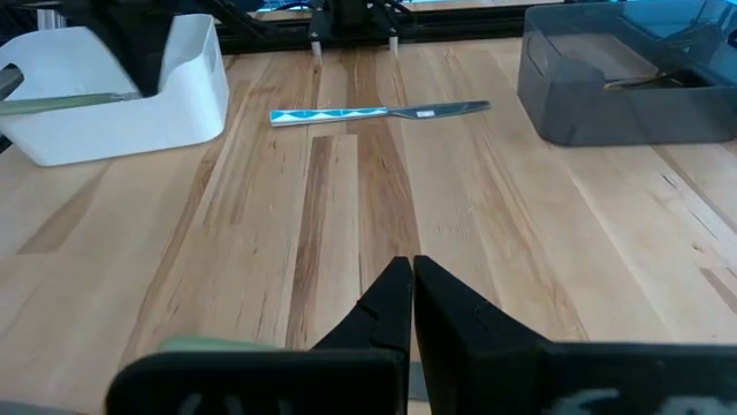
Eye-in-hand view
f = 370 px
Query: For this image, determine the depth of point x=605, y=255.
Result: ~25.4 centimeters
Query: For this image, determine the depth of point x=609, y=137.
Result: ~33.1 centimeters
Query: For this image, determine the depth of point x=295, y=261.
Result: ~26.3 centimeters
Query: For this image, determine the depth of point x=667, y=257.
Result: ~25.0 centimeters
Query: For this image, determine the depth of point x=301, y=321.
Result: ~23.0 centimeters
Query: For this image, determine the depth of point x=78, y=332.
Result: ~23.0 centimeters
